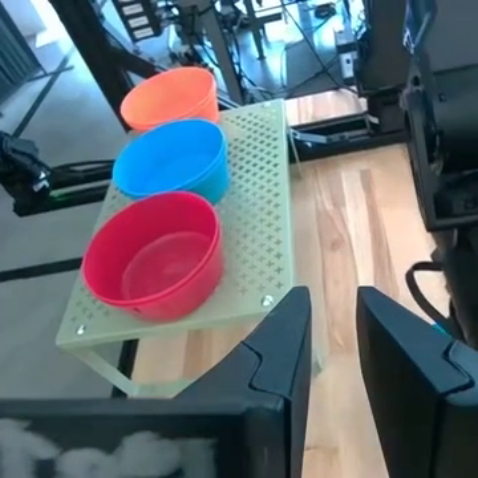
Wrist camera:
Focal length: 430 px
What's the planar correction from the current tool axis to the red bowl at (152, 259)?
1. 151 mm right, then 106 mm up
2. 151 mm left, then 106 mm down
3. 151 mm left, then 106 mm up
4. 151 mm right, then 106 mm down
2

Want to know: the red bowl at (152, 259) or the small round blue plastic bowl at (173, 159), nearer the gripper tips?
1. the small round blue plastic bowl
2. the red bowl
2

